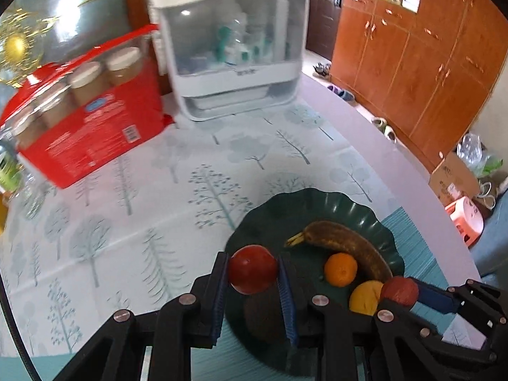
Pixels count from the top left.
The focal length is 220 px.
Plotting raw top-origin pixel (x, y) centers on a standard y-up chart, which point sits nearer the chart's bottom, the smooth red cherry tomato at (x=252, y=268) or the white appliance at (x=234, y=23)?
The white appliance.

If the screen darkens row by row starting at the top, which of the white appliance at (x=234, y=23) or the smooth red cherry tomato at (x=252, y=268) goes dark first?
The white appliance.

Suppose a radar at the camera lens pinged once. Would the echo off the smooth red cherry tomato at (x=252, y=268) arrive before the echo off the white appliance at (x=234, y=23)?
Yes.

